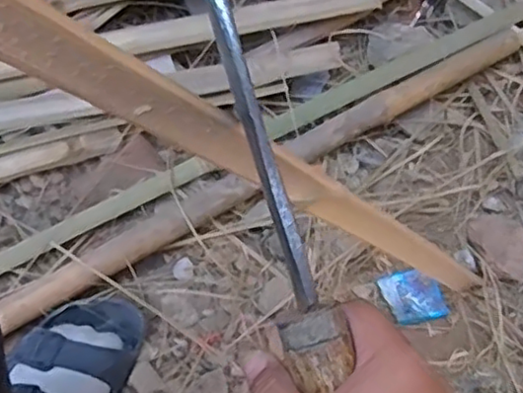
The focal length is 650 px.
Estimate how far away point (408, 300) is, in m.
0.763
